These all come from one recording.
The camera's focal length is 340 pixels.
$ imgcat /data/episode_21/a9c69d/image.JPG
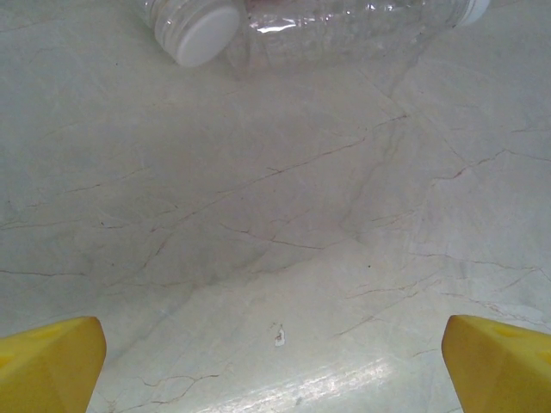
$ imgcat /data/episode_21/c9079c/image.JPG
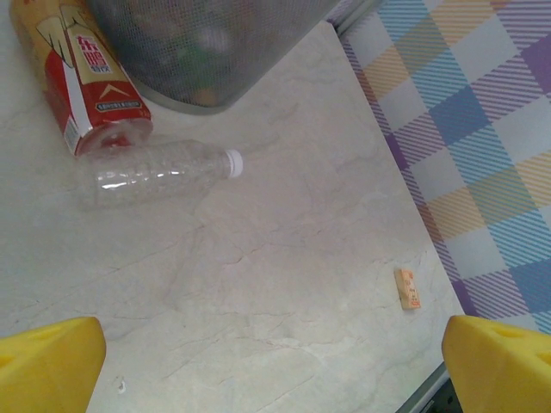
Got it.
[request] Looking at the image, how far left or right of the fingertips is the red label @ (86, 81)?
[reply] Should be 146 mm left.
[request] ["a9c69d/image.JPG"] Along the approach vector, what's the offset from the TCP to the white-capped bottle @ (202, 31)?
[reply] That'd be 104 mm.
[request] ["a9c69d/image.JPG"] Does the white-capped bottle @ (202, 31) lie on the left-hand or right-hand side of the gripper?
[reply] Going by the photo, left.
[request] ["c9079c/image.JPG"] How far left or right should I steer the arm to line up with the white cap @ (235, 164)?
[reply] Probably 37 mm left.
